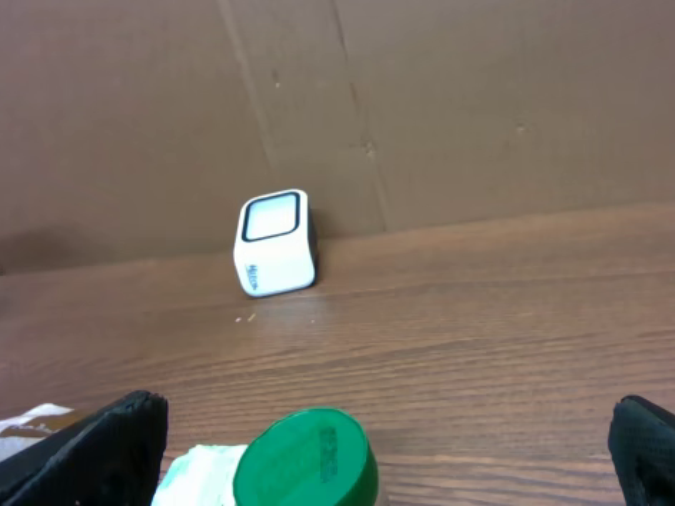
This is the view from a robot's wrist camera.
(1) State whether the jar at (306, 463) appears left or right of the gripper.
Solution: Easy: left.
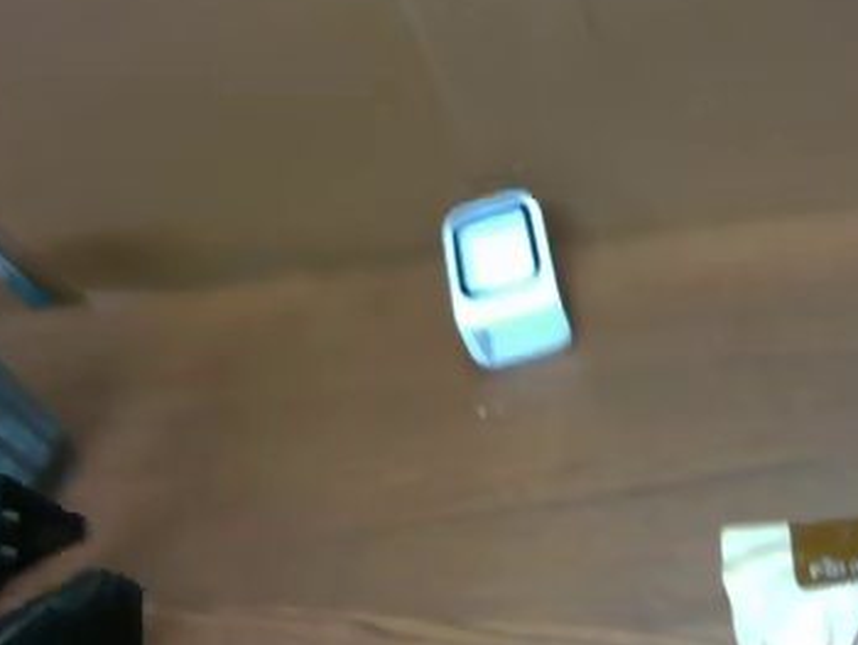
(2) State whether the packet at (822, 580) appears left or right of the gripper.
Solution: Easy: right.
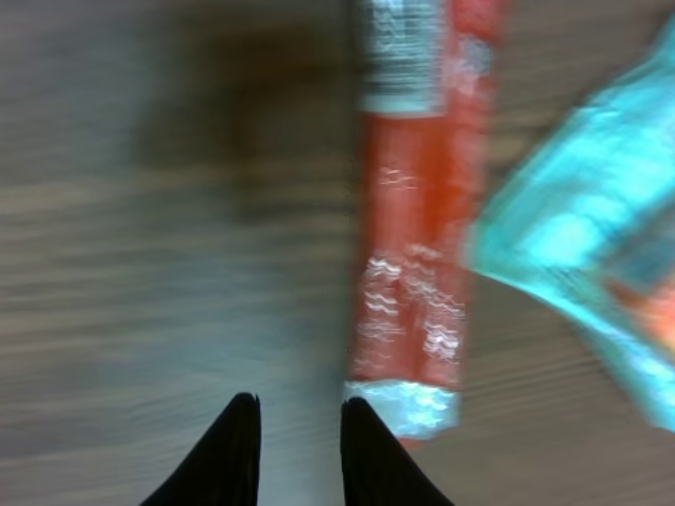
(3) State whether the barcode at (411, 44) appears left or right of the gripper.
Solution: Easy: right.
